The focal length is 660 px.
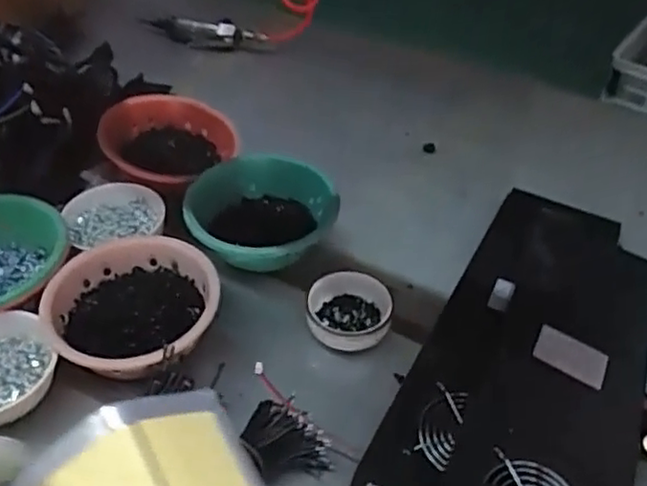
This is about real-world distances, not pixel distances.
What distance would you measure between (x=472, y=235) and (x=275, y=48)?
53.7 cm

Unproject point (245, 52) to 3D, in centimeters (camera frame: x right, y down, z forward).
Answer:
(-15.2, -37.1, 129.0)

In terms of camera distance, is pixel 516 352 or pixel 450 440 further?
pixel 516 352

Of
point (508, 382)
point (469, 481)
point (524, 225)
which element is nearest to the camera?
point (469, 481)

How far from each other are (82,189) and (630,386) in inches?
27.00

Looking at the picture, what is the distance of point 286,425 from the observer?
61.4cm

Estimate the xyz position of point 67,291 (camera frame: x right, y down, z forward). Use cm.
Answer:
(-29.0, 5.5, 75.1)

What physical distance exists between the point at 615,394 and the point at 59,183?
70.3 cm

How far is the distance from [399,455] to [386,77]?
677mm

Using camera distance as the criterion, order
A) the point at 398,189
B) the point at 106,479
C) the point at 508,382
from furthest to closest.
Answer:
the point at 398,189
the point at 508,382
the point at 106,479

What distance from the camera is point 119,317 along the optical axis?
28.48 inches

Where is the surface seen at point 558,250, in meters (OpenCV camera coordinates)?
(0.282, 0.009, 0.797)

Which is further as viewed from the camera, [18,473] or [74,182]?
[74,182]

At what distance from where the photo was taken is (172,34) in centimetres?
133.2

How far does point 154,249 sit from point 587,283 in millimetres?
498

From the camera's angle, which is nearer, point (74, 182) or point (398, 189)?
point (74, 182)

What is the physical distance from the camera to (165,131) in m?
1.00

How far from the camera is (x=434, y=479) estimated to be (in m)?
0.58

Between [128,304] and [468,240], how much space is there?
53.9cm

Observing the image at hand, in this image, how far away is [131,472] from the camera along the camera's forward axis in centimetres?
30.0

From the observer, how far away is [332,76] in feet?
3.59

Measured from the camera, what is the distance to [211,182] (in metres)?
0.90

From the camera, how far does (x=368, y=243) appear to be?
3.637 ft
